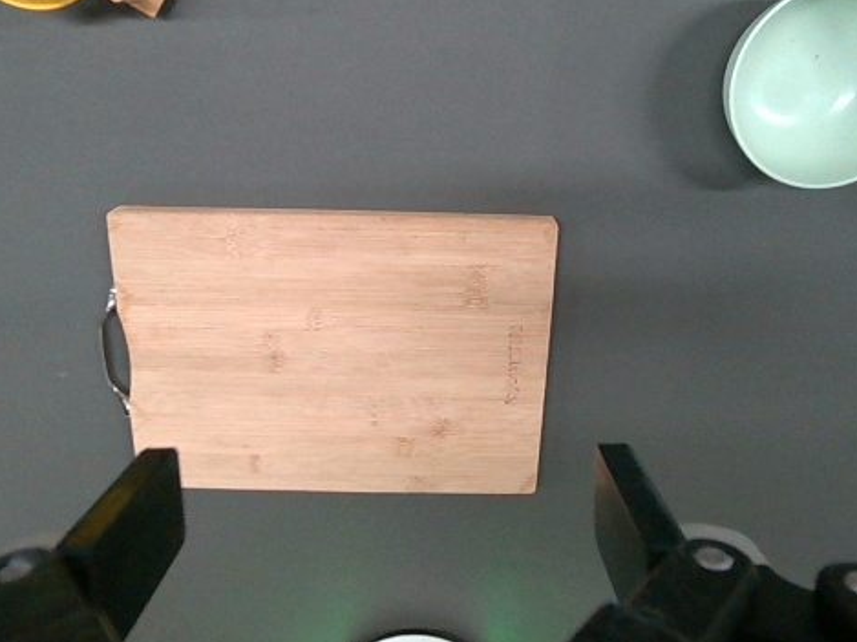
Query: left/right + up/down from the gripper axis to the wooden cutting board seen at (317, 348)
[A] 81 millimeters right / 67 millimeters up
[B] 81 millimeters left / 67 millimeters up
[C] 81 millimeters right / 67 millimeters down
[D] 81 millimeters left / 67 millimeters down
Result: D
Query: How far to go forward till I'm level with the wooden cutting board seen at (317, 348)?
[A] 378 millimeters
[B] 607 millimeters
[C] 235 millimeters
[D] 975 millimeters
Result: A
